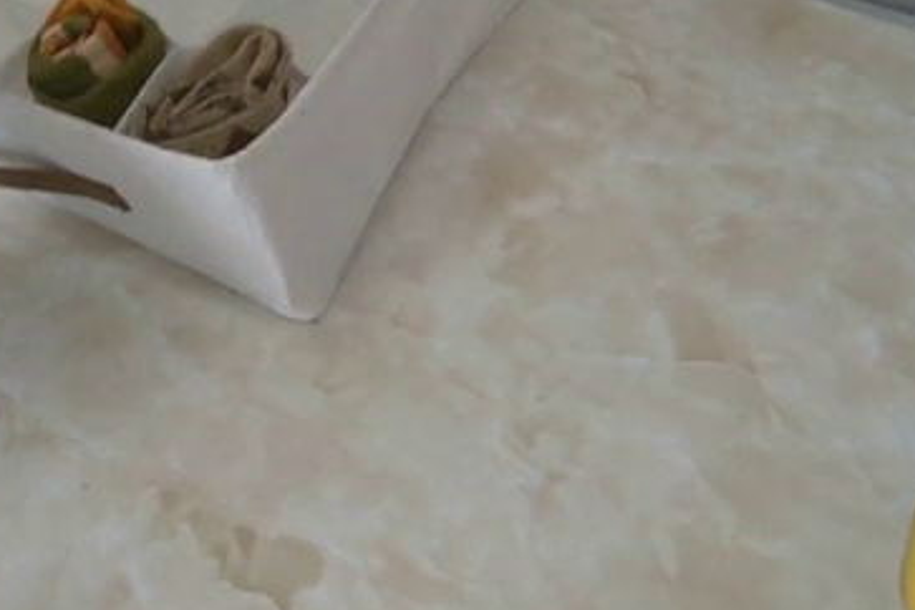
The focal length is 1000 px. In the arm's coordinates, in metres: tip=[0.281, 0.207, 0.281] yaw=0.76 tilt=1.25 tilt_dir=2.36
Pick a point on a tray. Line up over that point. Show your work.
Tray: pixel (384, 104)
Going straight down, the gripper lands: below the picture
Offset right in the picture ≈ -0.028 m
Offset up in the picture ≈ 0.298 m
Picture right, in the arm's axes = (cos(yaw), sin(yaw)) = (cos(0.76), sin(0.76)) = (0.725, 0.689)
Picture up, in the arm's axes = (-sin(yaw), cos(yaw)) = (-0.689, 0.725)
Move = offset right × picture right + offset up × picture up = -0.028 × (0.725, 0.689) + 0.298 × (-0.689, 0.725) = (-0.226, 0.197) m
Goal = tip + move = (0.281, 0.207) + (-0.226, 0.197) = (0.055, 0.404) m
Length of the move = √((-0.226)² + 0.197²) = 0.300 m
Already lined up (within 0.02 m)? 0.300 ≥ 0.02, so no
